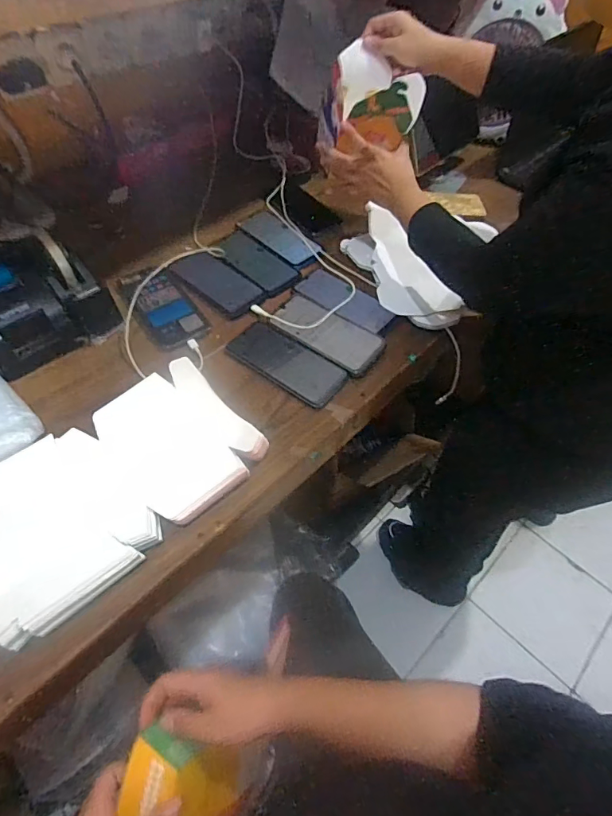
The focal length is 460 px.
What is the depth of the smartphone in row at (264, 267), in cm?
76.5
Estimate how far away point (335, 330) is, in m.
0.67
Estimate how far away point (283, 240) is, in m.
0.79
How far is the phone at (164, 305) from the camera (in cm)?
68.7
